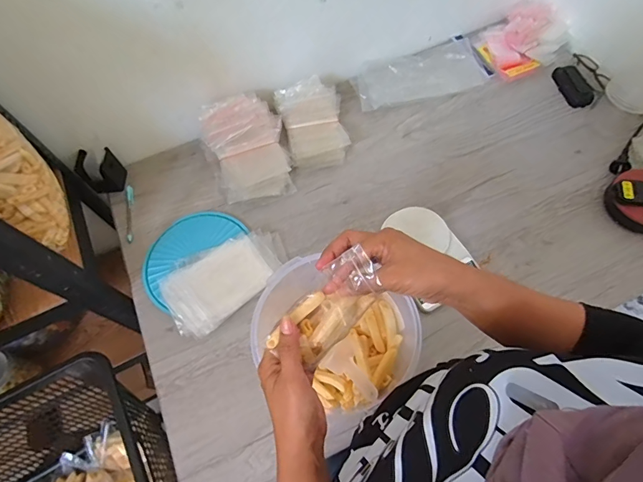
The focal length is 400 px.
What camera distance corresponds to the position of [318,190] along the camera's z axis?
82.0cm

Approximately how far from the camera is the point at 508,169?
814 mm

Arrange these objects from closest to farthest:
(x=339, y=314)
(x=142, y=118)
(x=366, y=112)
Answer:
(x=339, y=314), (x=142, y=118), (x=366, y=112)

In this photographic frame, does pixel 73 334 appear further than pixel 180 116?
Yes

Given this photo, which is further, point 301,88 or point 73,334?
point 73,334

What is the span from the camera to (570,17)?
0.944 metres

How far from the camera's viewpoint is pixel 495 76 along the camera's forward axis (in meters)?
0.901

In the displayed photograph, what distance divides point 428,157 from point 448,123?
105 millimetres

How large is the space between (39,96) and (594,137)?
1083 millimetres

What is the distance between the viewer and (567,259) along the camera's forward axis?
2.396 feet

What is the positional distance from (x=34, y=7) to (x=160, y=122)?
0.257m

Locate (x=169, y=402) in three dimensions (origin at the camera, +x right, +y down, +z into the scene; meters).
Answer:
(-0.252, 0.268, 0.657)

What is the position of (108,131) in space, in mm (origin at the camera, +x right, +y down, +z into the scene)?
(-421, -217, 786)

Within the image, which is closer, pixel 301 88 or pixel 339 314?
pixel 339 314

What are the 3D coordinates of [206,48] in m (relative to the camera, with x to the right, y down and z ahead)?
(-0.211, -0.353, 0.729)

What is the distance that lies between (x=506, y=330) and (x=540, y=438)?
0.195m

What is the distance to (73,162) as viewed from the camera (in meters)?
0.789

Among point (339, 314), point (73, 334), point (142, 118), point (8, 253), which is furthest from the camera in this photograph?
point (73, 334)

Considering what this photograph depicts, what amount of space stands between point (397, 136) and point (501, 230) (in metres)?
0.290

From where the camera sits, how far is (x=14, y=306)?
64.2cm

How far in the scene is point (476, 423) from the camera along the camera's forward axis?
26.9 centimetres

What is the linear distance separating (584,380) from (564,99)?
83.2cm

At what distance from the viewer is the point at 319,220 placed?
0.790 meters
